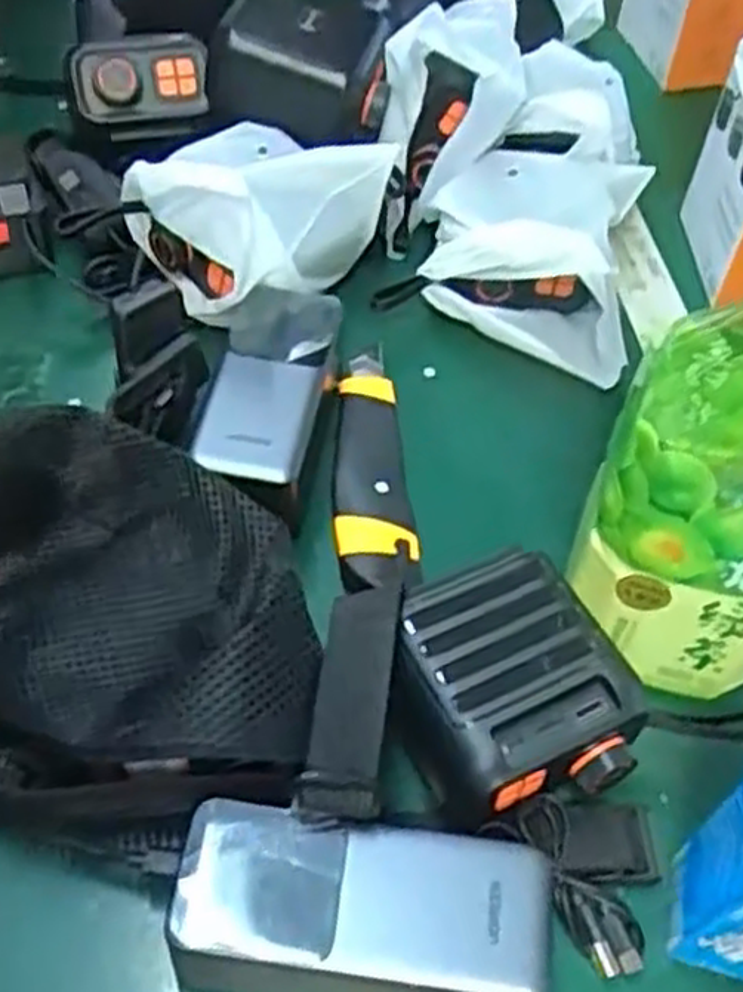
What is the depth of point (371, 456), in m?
0.523
